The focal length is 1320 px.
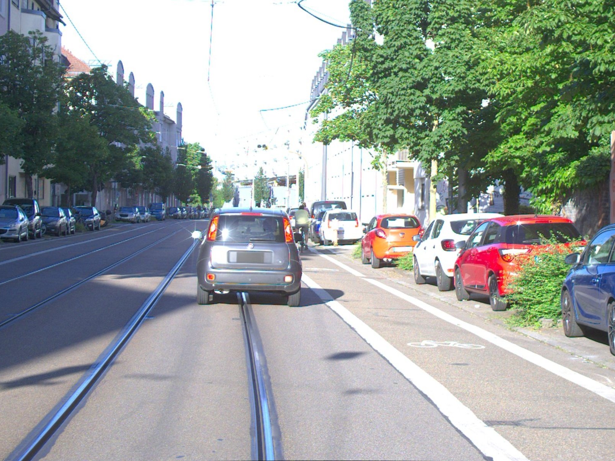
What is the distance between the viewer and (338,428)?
9310 millimetres

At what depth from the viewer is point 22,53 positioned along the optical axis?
63.8 metres

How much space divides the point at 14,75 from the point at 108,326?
151 ft

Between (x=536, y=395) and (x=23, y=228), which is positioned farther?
(x=23, y=228)

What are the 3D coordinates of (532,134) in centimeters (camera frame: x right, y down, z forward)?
(595, -252, 3476)

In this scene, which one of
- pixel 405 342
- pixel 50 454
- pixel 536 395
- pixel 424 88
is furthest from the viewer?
pixel 424 88

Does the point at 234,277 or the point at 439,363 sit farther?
the point at 234,277

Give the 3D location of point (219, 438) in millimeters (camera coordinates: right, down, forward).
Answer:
(-586, 1378, 8804)

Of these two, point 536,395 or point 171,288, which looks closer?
point 536,395

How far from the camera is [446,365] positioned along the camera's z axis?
524 inches

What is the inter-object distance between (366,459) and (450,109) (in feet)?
82.5

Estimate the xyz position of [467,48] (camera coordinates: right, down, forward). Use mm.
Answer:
(3838, -4329, 31579)

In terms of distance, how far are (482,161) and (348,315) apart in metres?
19.4

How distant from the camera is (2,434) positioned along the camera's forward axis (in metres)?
8.70

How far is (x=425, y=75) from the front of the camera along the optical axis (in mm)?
31953

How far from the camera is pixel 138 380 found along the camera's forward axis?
11.4 meters

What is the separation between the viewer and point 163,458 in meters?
8.03

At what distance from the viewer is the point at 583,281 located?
16.2 meters

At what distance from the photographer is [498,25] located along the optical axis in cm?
3798

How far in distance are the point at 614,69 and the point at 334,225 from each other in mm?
34899

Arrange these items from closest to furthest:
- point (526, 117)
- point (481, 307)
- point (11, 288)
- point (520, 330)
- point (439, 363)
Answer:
point (439, 363)
point (520, 330)
point (481, 307)
point (11, 288)
point (526, 117)

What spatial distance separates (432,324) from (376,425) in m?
8.86

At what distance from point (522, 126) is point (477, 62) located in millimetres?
4039
